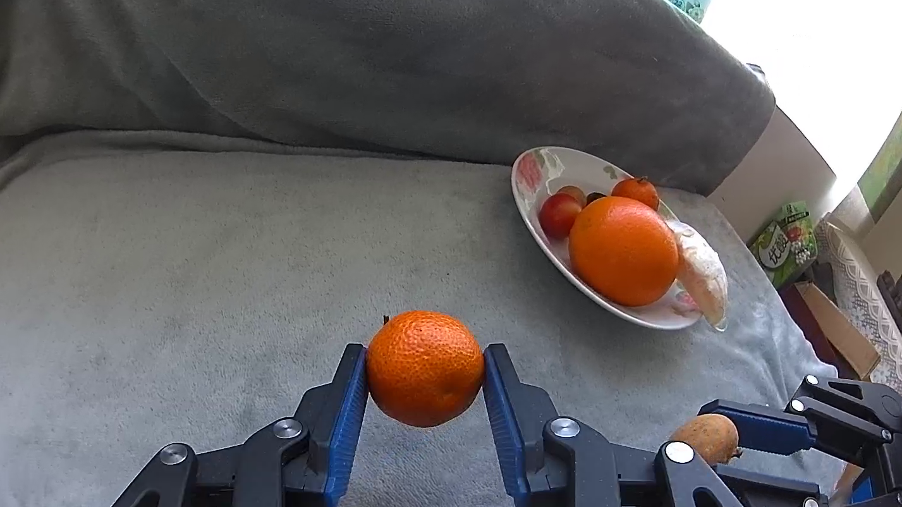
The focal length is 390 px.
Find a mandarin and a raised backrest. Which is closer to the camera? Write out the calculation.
Mandarin: at (425, 368), depth: about 10.2 cm
Raised backrest: at (339, 37), depth: about 19.8 cm
Depths: 10.2 < 19.8
Answer: mandarin
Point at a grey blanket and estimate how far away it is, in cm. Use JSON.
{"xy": [181, 264], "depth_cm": 17.4}
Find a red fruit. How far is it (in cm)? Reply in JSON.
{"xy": [558, 216], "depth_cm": 24.9}
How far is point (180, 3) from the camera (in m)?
0.15
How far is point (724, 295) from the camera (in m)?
0.19
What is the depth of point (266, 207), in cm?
21.6
